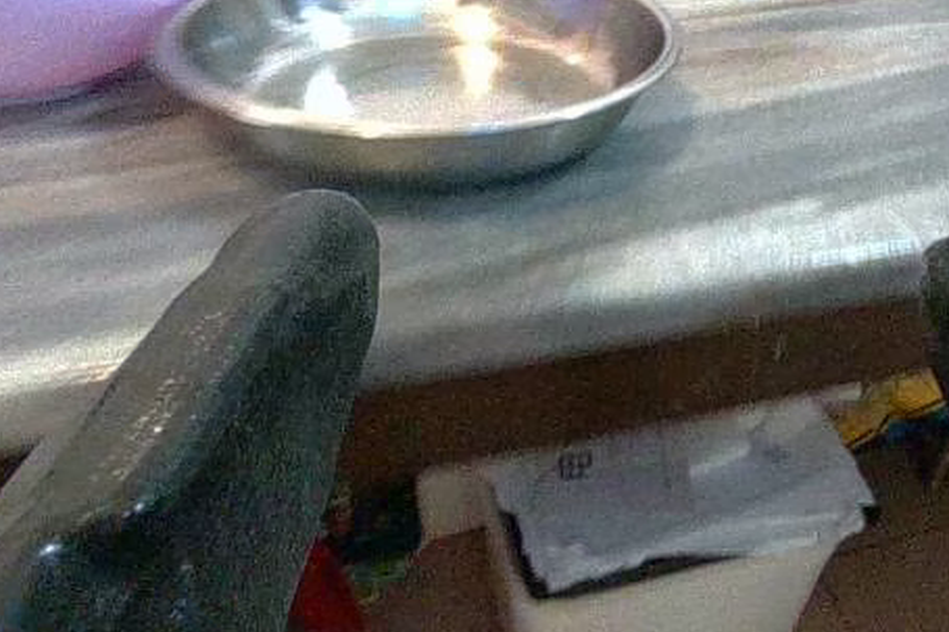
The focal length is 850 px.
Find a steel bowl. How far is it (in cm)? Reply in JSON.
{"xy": [443, 67], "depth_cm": 30.6}
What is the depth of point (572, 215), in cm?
23.7
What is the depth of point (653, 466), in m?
0.736
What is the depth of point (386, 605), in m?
0.886
